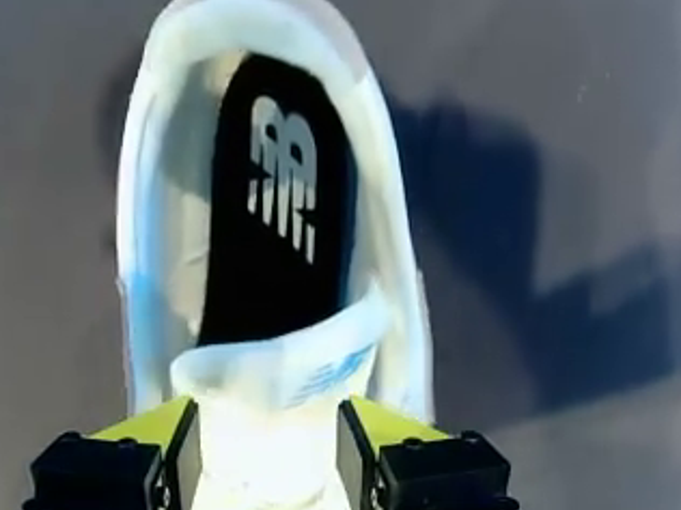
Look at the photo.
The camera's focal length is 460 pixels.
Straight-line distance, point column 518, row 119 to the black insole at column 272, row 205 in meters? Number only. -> 0.137
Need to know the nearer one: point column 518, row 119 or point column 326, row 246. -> point column 326, row 246
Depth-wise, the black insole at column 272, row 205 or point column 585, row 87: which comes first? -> black insole at column 272, row 205
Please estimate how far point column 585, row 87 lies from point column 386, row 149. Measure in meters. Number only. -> 0.169
